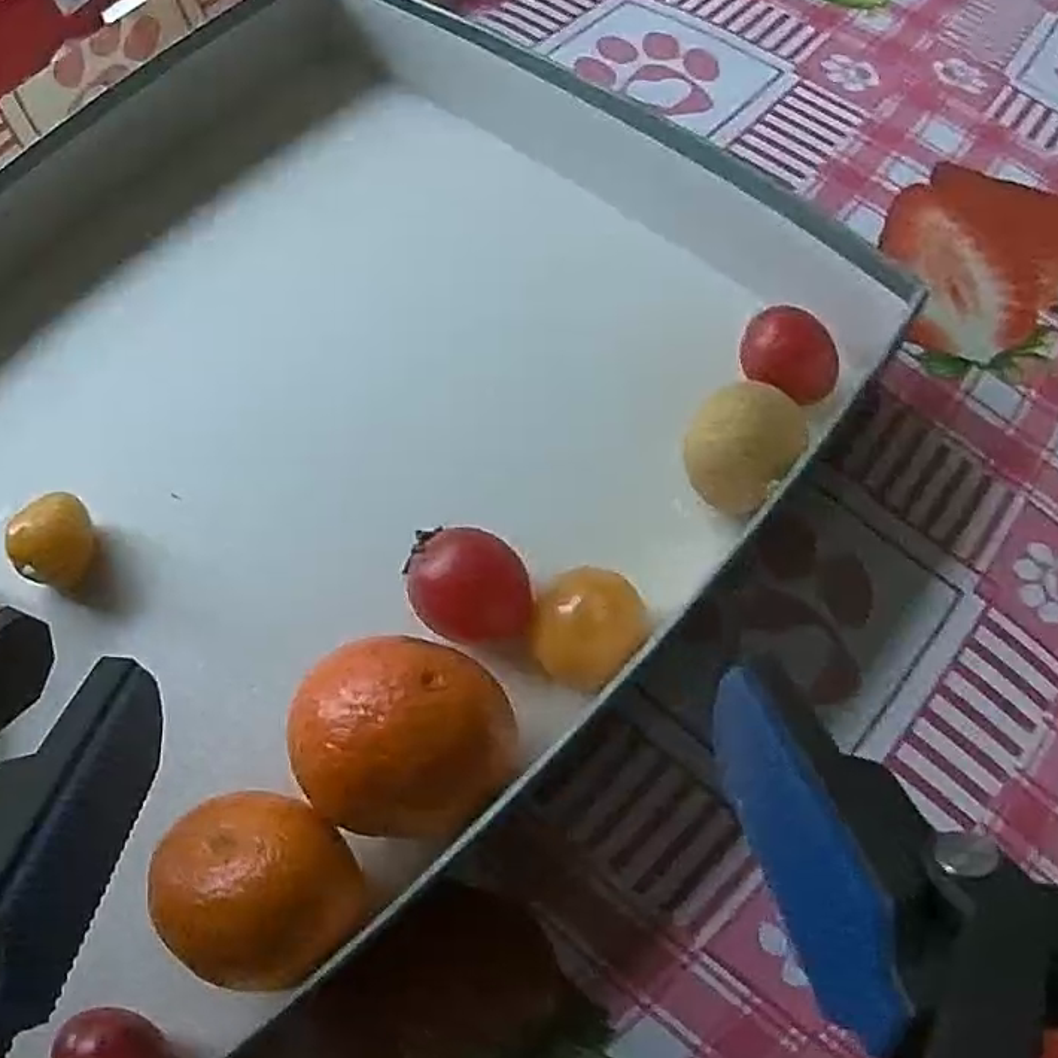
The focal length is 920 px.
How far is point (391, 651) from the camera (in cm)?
14.9
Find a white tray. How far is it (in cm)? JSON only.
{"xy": [346, 282], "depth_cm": 23.1}
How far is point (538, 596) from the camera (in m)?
0.183
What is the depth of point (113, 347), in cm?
23.0
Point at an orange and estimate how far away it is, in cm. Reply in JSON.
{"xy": [403, 732], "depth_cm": 14.0}
